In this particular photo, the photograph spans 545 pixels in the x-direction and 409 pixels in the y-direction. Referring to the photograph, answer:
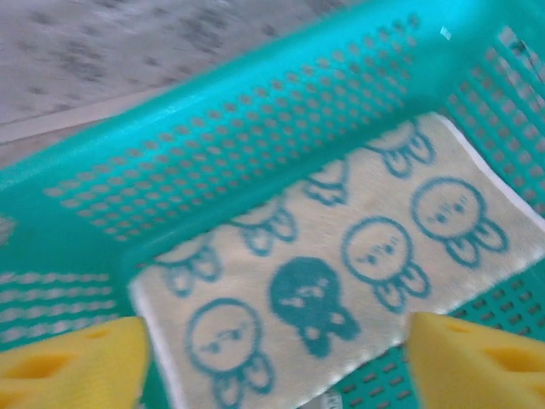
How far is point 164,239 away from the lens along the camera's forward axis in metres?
0.265

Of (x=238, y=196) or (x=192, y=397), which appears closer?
(x=192, y=397)

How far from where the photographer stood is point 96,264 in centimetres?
24.5

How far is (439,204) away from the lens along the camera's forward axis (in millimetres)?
233

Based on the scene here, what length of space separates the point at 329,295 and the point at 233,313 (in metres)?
0.064

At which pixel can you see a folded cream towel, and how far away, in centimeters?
[341,256], 23.1 centimeters

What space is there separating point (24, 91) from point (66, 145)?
195 mm

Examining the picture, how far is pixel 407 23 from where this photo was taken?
7.95 inches

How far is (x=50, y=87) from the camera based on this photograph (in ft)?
1.039

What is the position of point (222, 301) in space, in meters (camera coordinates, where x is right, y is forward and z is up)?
(-0.034, 0.219, -0.063)

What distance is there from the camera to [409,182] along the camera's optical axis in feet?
0.790

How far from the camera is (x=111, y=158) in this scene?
0.635 ft

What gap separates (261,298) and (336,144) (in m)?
0.131

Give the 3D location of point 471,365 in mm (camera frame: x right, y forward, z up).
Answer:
(40, 66, -32)

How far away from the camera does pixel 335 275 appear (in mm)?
226

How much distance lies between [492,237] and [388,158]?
86 mm

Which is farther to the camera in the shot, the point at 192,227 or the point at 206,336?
the point at 192,227

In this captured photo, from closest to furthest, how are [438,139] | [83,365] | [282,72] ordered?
[83,365], [282,72], [438,139]
